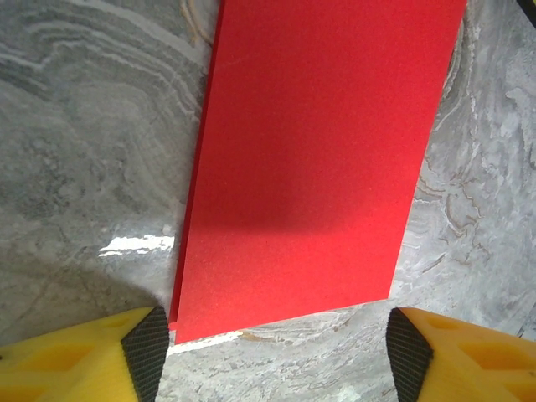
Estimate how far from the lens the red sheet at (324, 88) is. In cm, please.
9.4
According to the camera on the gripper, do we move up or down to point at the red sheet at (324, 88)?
up
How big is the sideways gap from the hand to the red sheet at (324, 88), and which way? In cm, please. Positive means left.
-1.3
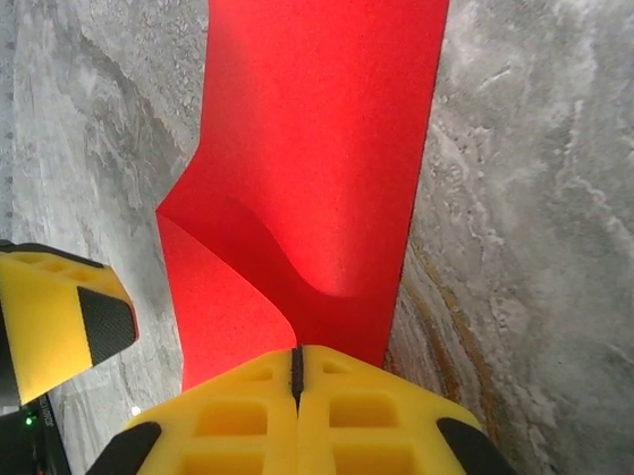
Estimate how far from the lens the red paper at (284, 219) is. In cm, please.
12.2
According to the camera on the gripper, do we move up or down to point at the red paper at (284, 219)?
up
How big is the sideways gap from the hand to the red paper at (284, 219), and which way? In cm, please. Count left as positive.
0.3
